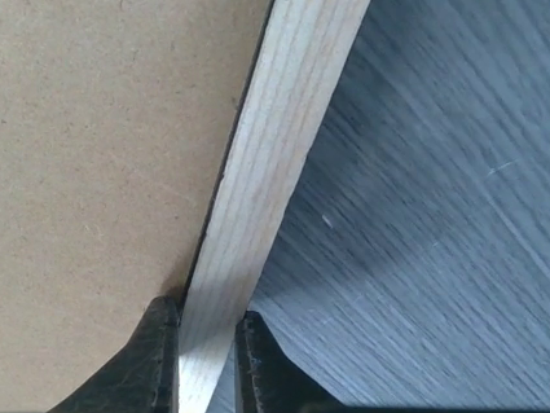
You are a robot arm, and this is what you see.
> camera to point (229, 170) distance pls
about 12.5cm
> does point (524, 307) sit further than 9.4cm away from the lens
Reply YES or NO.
YES
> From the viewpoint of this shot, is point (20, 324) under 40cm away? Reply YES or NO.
YES
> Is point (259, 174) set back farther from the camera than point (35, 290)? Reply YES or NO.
NO
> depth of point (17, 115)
about 13.0cm
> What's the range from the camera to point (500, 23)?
about 11.4cm
